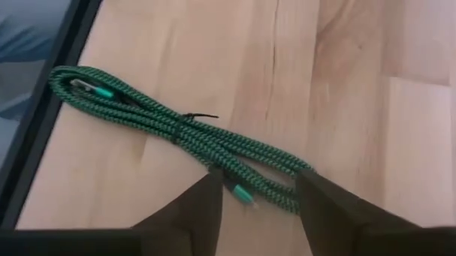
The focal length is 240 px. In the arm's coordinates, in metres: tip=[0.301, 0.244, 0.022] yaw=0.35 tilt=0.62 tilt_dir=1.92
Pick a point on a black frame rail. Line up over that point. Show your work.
Black frame rail: at (45, 112)
Going straight down, the gripper lands at: (257, 181)
Error right in the picture ≈ -0.128 m
Error up in the picture ≈ 0.040 m
Picture right, in the arm's axes = (cos(yaw), sin(yaw)) = (cos(0.35), sin(0.35)) = (0.939, 0.343)
Picture up, in the arm's axes = (-sin(yaw), cos(yaw)) = (-0.343, 0.939)
Move = error right · picture right + error up · picture up = -0.128 · (0.939, 0.343) + 0.040 · (-0.343, 0.939) = (-0.134, -0.006) m
New position = tip + move = (0.301, 0.244) + (-0.134, -0.006) = (0.167, 0.238) m
Length of the move = √((-0.134)² + (-0.006)²) = 0.134 m
Lined up before moving (within 0.02 m)? 0.134 ≥ 0.02, so no
